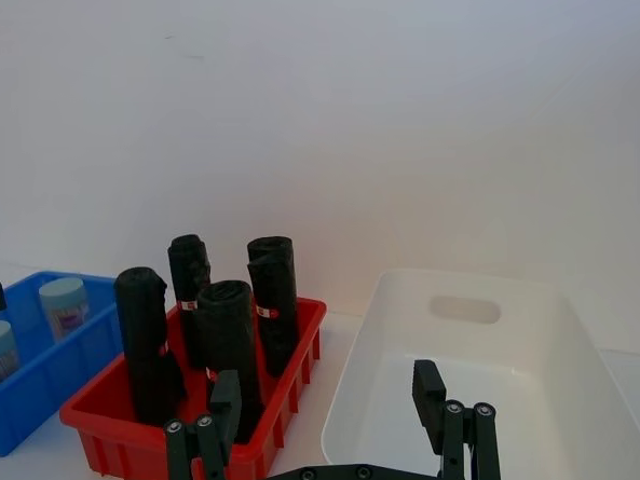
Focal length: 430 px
**Question:** Depth of the spot at pixel 87,166 from the viewer?
**Answer:** ~65.1 centimetres.

**Question:** Depth of the white box at 512,366 from the viewer?
**Answer:** ~47.7 centimetres.

**Question:** Depth of the spot at pixel 196,383 from the viewer?
**Answer:** ~47.9 centimetres.

**Question:** Depth of the spot at pixel 36,65 from the viewer?
**Answer:** ~61.0 centimetres.

**Question:** Depth of the spot at pixel 33,13 from the viewer?
**Answer:** ~58.2 centimetres.

**Question:** Depth of the spot at pixel 48,329 from the viewer?
**Answer:** ~57.6 centimetres.

**Question:** Camera-to-spot at pixel 586,151 range?
**Answer:** ~45.6 centimetres.

**Question:** How far from the camera would you say the spot at pixel 187,402 is?
**Answer:** ~44.5 centimetres.

